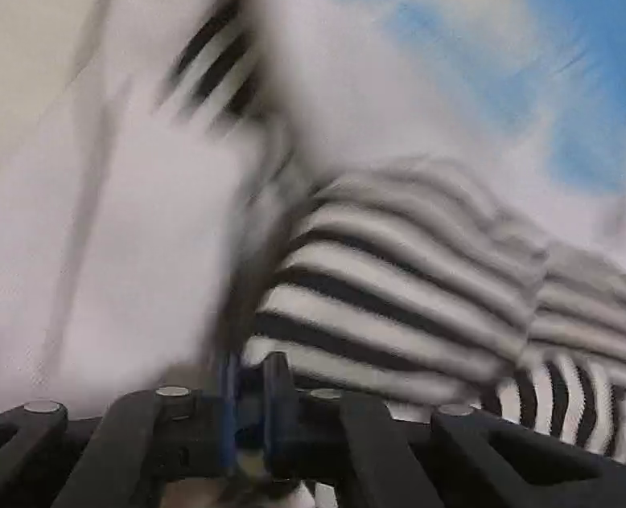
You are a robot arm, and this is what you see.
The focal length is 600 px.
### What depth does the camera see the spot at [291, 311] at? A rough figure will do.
approximately 17 cm

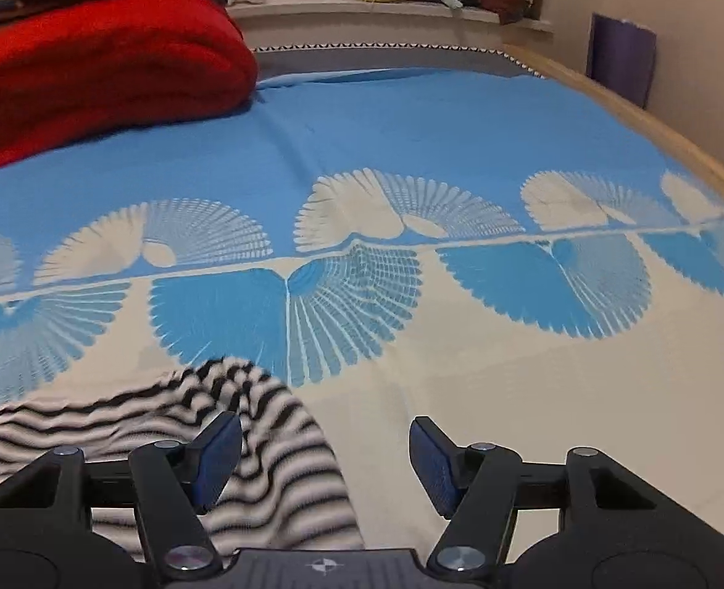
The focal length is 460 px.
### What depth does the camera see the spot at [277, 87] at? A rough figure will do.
approximately 87 cm

